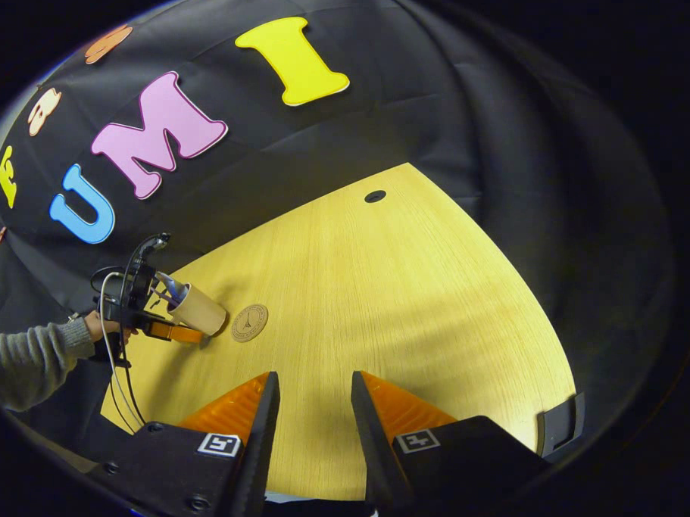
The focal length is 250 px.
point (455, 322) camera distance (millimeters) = 241
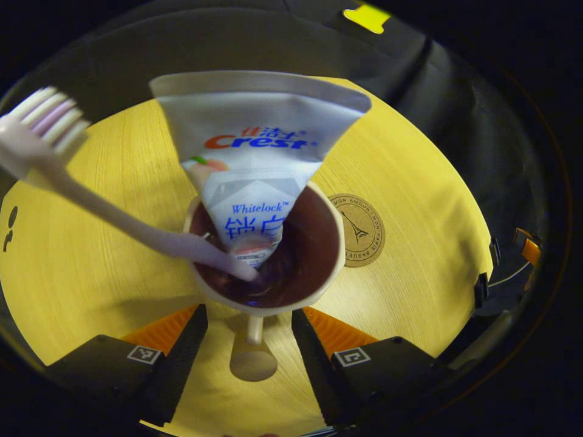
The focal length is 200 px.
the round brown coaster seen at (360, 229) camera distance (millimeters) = 214
